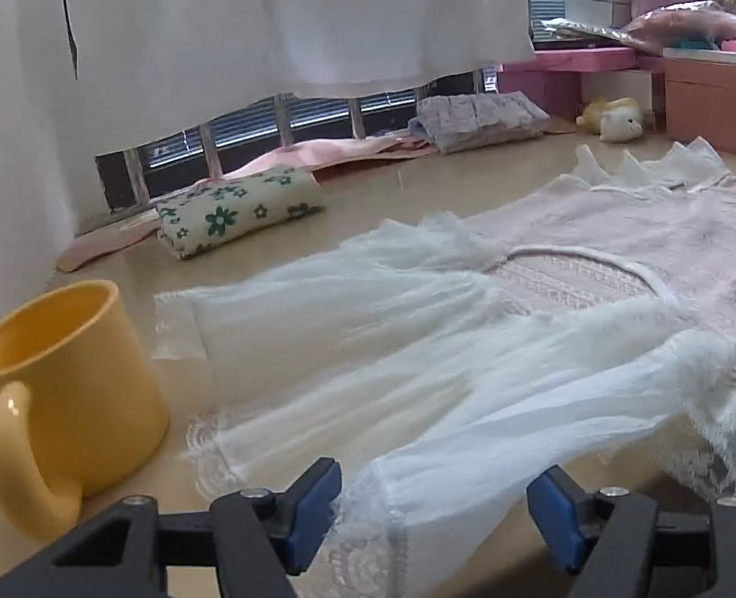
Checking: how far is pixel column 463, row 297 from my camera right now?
0.31 m
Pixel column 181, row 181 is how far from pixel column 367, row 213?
0.50 m
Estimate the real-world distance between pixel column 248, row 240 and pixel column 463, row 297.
0.31 m
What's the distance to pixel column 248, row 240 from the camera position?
0.55 m
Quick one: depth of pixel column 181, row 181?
0.91 m
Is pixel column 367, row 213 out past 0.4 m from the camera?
Yes
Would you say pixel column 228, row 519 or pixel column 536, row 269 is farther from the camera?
Pixel column 536, row 269
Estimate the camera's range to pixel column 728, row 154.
0.61 m
